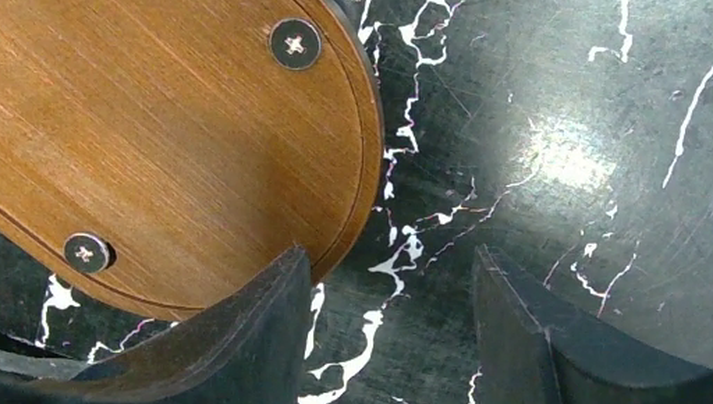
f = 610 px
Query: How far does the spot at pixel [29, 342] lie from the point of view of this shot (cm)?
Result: Around 21.0 centimetres
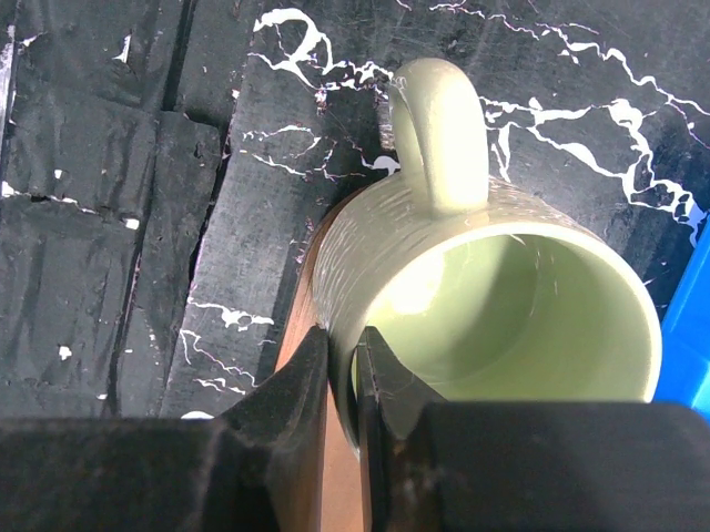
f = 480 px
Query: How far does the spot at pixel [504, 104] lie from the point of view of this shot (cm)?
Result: Around 23.3 centimetres
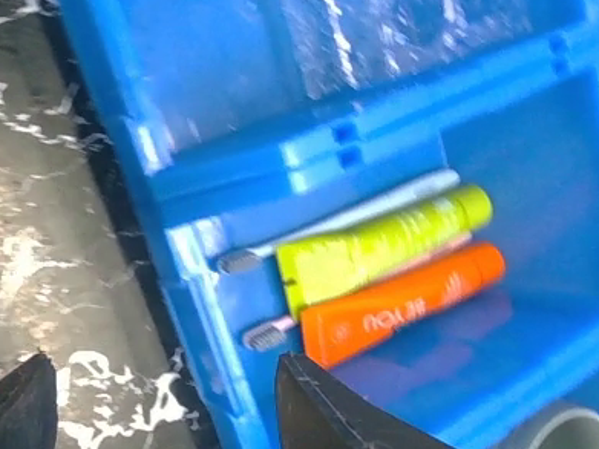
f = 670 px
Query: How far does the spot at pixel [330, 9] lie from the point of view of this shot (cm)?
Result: Around 34.9 centimetres
